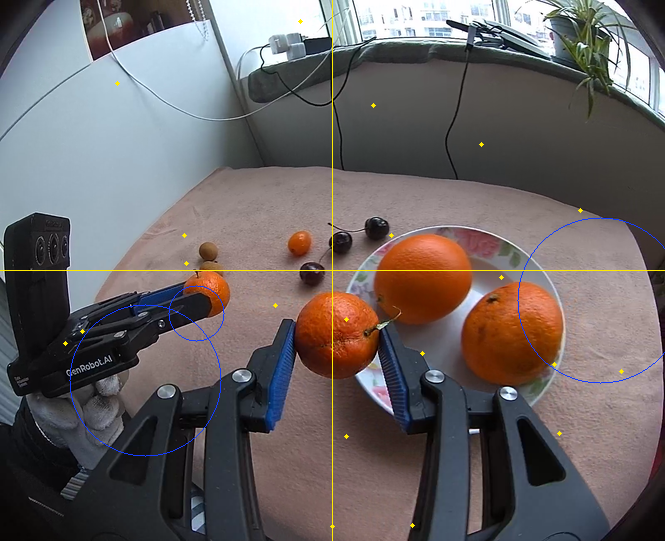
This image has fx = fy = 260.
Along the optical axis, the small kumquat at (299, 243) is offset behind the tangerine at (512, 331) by 16.6cm.
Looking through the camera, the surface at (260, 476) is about 13.6cm away.
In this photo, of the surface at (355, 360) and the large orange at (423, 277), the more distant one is the large orange at (423, 277).
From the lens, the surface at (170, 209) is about 45.9cm away.
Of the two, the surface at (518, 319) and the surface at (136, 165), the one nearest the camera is the surface at (518, 319).
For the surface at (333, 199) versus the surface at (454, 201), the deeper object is the surface at (333, 199).
